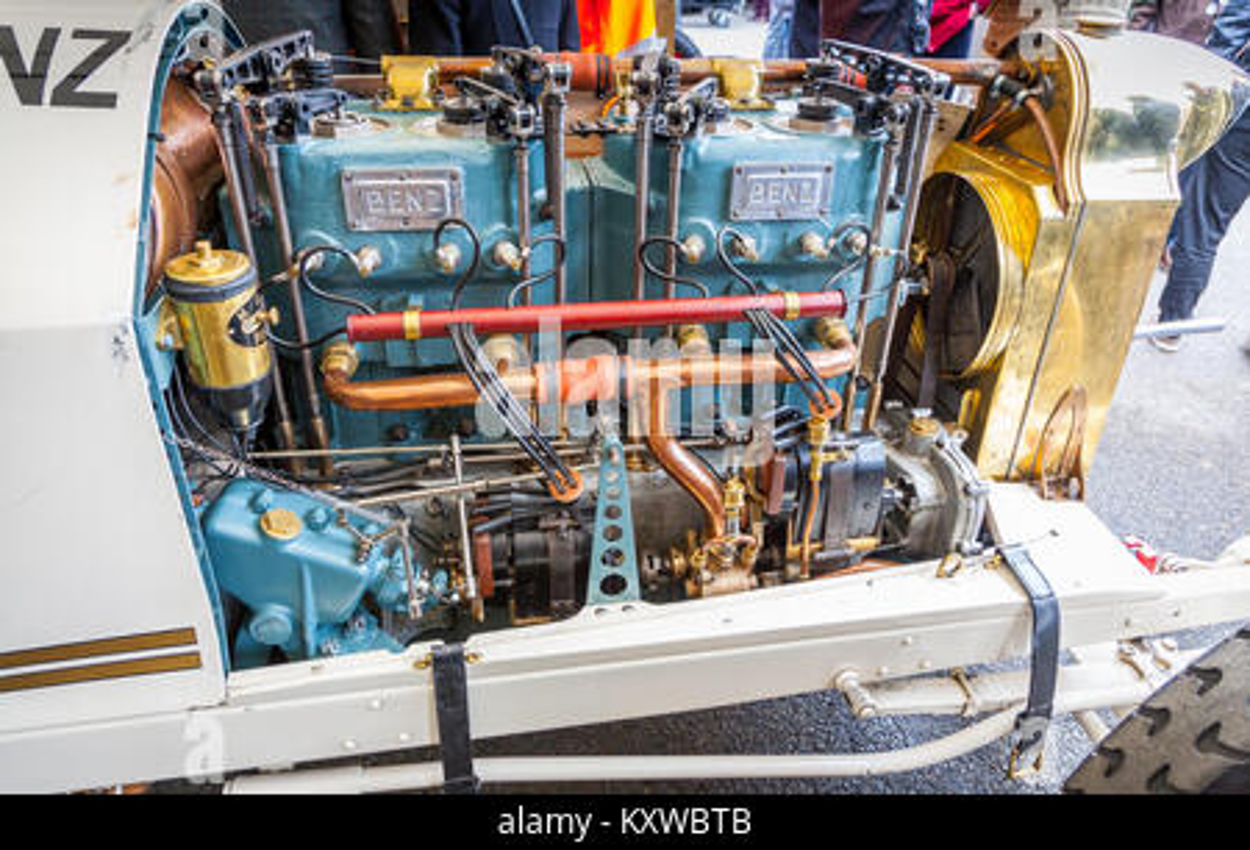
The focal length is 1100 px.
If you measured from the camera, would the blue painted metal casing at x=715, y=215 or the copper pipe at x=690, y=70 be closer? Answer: the blue painted metal casing
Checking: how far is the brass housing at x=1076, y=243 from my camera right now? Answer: 1.48 metres
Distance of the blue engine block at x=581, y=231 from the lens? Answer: 1.49 metres
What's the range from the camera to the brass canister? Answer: 1.21 metres
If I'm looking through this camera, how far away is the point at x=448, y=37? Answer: 2.40 metres
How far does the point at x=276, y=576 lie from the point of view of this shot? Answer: 1.28 metres
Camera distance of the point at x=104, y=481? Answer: 1.09 metres
